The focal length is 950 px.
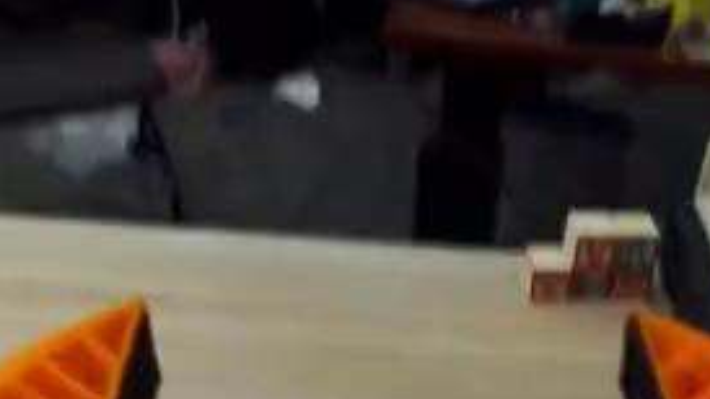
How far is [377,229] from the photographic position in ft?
8.081

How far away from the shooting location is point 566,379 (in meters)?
0.601

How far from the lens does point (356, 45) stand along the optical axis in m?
3.605

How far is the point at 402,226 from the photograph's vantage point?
2.479 m

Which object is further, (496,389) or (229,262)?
(229,262)

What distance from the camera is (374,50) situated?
358.4 cm

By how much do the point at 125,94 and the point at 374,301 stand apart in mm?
1544

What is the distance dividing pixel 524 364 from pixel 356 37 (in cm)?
307.6

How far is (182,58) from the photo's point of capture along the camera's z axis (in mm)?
3225

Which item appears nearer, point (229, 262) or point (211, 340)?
point (211, 340)

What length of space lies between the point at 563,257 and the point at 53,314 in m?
0.357

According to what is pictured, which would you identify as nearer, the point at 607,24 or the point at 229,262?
the point at 229,262

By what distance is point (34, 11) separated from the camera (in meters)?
2.375

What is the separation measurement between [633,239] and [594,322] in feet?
0.209

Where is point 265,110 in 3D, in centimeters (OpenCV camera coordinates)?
(-28.6, -28.4, 309.6)

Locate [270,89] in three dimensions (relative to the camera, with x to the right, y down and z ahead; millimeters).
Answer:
(-282, -366, 3244)

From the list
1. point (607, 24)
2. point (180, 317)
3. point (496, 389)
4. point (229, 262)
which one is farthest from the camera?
point (607, 24)

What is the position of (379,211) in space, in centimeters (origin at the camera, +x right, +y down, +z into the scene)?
(6.7, 3.4, 255.7)

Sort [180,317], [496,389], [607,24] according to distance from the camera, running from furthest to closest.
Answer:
[607,24], [180,317], [496,389]

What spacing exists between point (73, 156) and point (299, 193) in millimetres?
673

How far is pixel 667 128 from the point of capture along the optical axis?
116.76 inches

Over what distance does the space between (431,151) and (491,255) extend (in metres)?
0.955

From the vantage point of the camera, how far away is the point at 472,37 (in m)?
1.455
